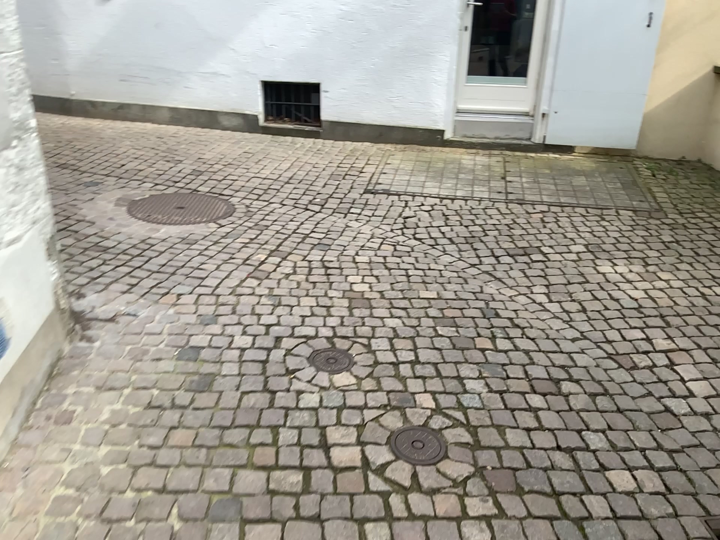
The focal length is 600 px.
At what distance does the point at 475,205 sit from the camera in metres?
4.50

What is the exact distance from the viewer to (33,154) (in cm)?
227

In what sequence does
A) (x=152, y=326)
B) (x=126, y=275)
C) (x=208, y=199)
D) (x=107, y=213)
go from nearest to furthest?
(x=152, y=326)
(x=126, y=275)
(x=107, y=213)
(x=208, y=199)

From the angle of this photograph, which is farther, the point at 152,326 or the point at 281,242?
the point at 281,242

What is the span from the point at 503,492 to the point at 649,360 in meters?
1.17

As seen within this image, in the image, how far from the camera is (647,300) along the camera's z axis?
315 centimetres

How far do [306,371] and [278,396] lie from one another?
201 mm

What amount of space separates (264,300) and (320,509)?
1370 mm

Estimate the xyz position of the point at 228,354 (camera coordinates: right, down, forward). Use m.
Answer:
(-0.53, 0.36, 2.53)

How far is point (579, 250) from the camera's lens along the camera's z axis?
3.74 metres

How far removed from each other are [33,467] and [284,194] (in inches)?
123

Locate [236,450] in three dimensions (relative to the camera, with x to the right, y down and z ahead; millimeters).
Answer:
(-394, 602, 2006)

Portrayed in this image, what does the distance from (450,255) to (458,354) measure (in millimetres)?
1122

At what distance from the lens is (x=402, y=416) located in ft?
7.26

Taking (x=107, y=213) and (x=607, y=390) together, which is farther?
(x=107, y=213)

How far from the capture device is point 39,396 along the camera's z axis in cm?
219

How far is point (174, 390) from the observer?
228 cm

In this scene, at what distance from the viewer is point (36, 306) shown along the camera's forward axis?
7.30ft

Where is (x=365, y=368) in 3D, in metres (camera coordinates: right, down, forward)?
(0.05, 0.41, 2.49)

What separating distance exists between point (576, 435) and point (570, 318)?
936 mm

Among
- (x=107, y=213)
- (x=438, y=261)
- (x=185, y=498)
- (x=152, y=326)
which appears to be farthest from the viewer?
(x=107, y=213)

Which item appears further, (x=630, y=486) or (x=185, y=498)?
(x=630, y=486)

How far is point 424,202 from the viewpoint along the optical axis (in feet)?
15.0
